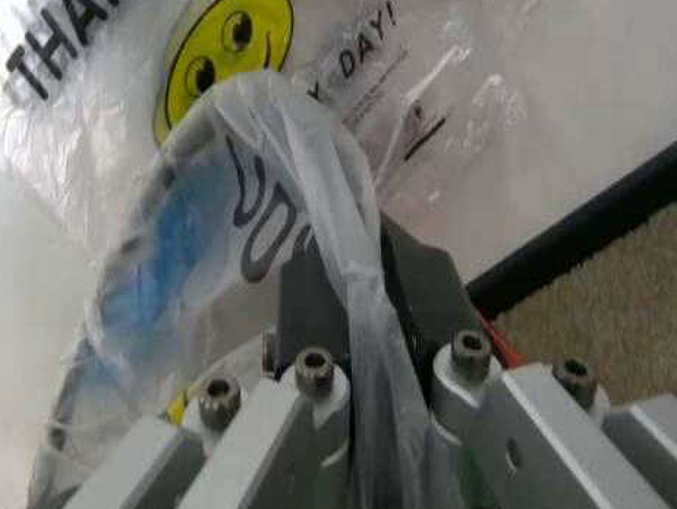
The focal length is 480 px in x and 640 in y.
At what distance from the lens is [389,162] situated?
14.69 inches

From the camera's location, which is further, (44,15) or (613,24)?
(613,24)

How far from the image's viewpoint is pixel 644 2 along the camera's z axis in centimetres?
38.1

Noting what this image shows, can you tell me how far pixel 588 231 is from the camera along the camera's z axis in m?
0.48

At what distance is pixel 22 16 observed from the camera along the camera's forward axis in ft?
0.96

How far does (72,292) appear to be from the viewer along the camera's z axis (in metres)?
0.49

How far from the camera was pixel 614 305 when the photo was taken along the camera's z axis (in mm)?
470

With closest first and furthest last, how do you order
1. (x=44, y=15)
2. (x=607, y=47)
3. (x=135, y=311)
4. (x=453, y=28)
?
(x=135, y=311) → (x=44, y=15) → (x=453, y=28) → (x=607, y=47)

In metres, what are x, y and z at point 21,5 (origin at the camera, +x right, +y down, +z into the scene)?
(-0.207, -0.122, 0.289)

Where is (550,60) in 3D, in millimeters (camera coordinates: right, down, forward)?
(171, -118, 393)

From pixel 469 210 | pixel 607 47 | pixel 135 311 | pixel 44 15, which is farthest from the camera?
pixel 469 210

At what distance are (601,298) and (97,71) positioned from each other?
0.47 m

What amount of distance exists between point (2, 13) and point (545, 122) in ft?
1.39

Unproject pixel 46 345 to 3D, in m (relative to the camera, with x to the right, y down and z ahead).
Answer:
(-0.342, 0.080, 0.530)

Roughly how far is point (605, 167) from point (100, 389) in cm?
44.5

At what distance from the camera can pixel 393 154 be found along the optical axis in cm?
37.2

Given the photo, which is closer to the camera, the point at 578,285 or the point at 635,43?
the point at 635,43

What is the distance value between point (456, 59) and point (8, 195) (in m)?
0.41

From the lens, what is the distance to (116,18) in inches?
11.82

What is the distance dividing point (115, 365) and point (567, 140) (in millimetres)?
397

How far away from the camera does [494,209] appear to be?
0.47 metres

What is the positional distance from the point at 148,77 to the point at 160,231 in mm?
153

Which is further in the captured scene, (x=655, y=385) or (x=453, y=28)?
(x=655, y=385)
